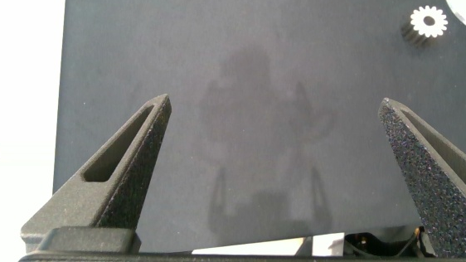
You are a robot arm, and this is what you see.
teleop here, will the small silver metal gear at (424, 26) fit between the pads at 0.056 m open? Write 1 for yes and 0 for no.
1
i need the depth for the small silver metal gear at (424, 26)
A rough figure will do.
13 in
